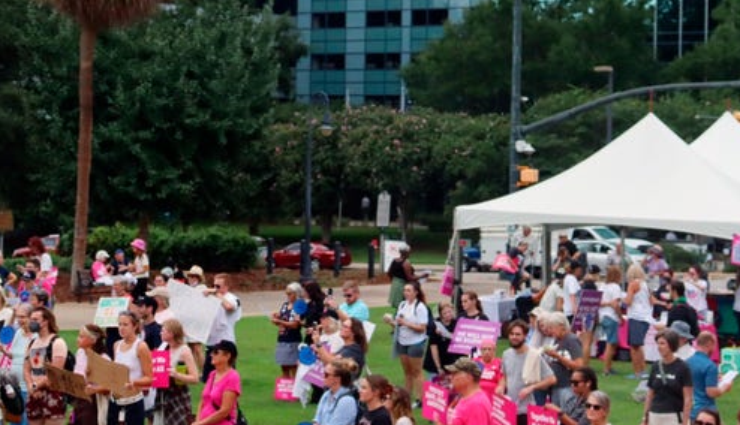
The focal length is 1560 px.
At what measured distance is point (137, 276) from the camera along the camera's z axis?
27693 millimetres

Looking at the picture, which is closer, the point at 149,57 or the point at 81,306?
the point at 81,306

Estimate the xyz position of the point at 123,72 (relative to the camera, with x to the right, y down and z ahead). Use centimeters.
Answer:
(-709, -403, 4477)

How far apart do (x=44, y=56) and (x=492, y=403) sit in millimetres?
33352

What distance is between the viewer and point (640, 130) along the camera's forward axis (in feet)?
86.3

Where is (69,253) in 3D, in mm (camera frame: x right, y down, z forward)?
(-8746, 1197, 45449)

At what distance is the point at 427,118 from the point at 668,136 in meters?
40.4

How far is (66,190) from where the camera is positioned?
152 ft

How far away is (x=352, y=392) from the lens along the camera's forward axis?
39.5 ft

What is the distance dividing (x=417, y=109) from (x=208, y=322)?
49.5m

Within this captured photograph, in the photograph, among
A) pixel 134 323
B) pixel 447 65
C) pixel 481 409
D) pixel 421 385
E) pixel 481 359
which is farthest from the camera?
pixel 447 65

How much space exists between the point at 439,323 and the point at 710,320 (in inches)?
225

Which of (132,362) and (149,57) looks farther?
(149,57)

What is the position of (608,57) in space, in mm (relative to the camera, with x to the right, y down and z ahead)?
(11299, -7331, 73484)

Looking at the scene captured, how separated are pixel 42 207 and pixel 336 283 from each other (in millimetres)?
9593

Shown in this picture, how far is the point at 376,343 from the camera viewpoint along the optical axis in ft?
93.3

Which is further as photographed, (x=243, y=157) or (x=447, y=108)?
(x=447, y=108)

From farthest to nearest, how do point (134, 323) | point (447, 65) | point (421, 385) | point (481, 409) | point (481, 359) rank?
point (447, 65) → point (421, 385) → point (481, 359) → point (134, 323) → point (481, 409)

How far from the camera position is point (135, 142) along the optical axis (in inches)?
1744

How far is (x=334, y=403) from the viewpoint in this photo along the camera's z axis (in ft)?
39.5

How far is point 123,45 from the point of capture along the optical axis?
45.2m

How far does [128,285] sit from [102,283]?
7.68 meters

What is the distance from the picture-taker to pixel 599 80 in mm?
73140
